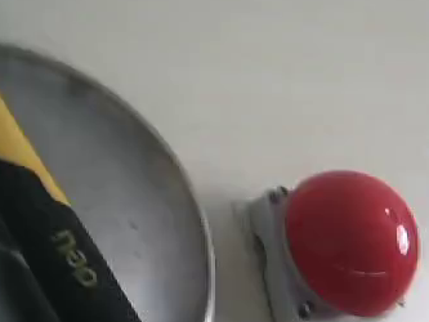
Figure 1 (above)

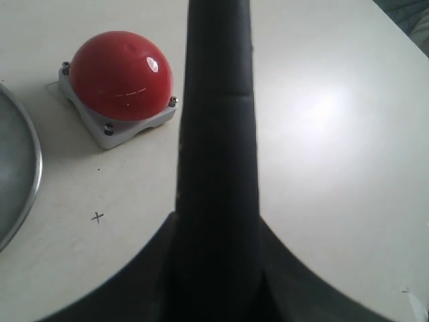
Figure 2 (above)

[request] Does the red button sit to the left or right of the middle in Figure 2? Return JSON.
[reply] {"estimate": "left"}
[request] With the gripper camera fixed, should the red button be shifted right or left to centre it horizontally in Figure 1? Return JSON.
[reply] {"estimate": "left"}
